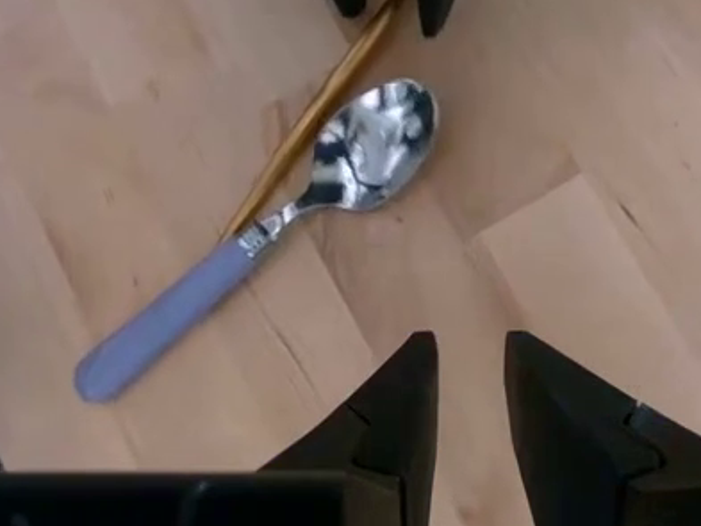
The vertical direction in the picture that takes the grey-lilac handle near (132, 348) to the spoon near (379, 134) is up.
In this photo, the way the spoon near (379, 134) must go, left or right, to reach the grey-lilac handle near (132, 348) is left.
